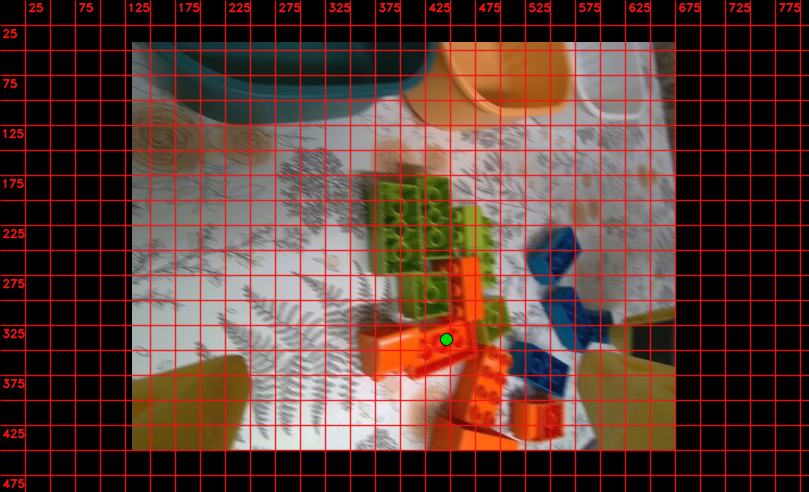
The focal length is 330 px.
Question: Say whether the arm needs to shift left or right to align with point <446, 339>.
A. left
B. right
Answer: B. right

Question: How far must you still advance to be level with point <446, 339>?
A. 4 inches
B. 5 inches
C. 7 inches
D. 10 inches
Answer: B. 5 inches

